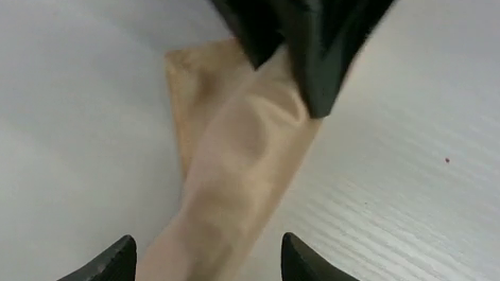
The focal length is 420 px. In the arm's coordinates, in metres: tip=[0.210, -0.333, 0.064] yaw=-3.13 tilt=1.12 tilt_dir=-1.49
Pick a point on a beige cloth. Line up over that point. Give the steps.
Beige cloth: pixel (244, 126)
Where the gripper would land: (214, 250)
Error right in the picture ≈ 0.014 m
Error up in the picture ≈ 0.053 m
Picture right, in the arm's axes = (cos(yaw), sin(yaw)) = (cos(-3.13), sin(-3.13)) = (-1.000, -0.012)
Picture up, in the arm's axes = (-sin(yaw), cos(yaw)) = (0.012, -1.000)
Move = error right * picture right + error up * picture up = 0.014 * (-1.000, -0.012) + 0.053 * (0.012, -1.000) = (-0.013, -0.053) m
Goal = tip + move = (0.210, -0.333) + (-0.013, -0.053) = (0.197, -0.386) m
Distance to move = sqrt((-0.013)^2 + (-0.053)^2) = 0.055 m
Already lined up (within 0.02 m)? 0.055 >= 0.02, so no
